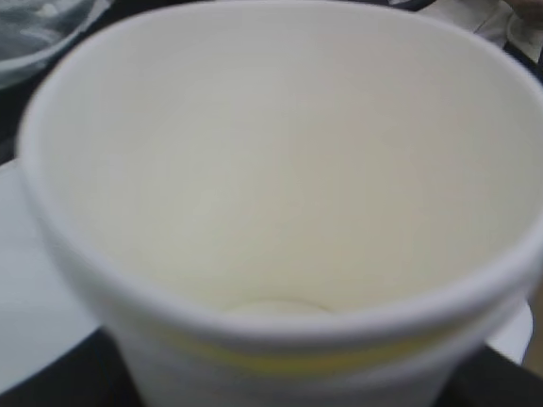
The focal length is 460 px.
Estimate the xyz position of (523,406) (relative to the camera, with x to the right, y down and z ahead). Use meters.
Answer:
(0.035, 0.028, 0.065)

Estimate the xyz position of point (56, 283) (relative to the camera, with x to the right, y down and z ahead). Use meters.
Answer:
(-0.137, 0.051, 0.300)

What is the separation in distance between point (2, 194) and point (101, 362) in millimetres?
349

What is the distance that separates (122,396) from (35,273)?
26.9 cm

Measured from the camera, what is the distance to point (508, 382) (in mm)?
73

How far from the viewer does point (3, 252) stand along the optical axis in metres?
0.321

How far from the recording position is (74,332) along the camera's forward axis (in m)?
0.270

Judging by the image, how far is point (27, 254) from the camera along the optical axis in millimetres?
320

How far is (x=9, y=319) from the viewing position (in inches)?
10.86

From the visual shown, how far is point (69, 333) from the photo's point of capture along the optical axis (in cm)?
26.9

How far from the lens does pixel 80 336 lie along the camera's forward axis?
0.267 meters

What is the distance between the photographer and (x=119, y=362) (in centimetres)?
7.9

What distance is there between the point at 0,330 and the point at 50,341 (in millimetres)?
32

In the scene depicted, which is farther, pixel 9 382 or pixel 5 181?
pixel 5 181
